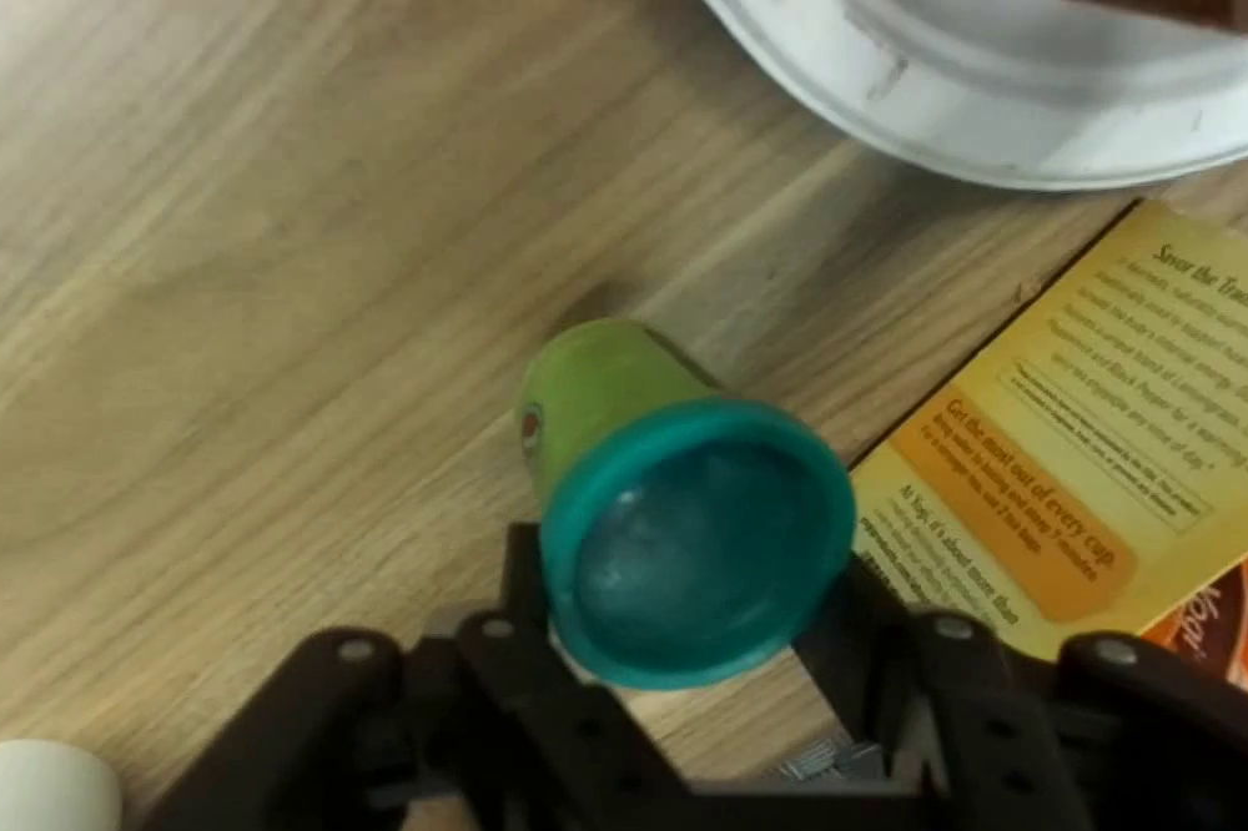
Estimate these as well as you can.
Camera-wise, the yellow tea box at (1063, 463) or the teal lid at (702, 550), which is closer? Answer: The closer one is the teal lid.
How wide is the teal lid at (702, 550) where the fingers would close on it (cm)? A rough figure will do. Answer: Around 5 centimetres, I'd say.
